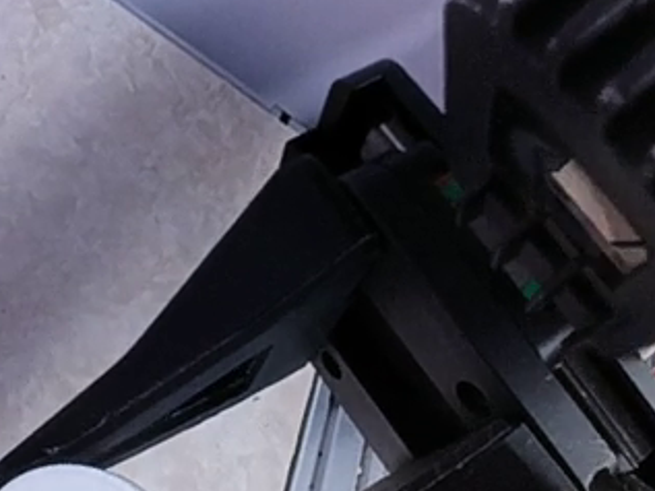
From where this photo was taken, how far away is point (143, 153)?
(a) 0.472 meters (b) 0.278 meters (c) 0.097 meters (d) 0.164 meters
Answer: a
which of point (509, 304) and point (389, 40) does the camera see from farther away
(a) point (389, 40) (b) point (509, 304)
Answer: a
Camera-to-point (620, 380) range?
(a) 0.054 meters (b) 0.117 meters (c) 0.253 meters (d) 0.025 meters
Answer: b
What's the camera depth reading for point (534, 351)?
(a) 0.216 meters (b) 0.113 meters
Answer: b
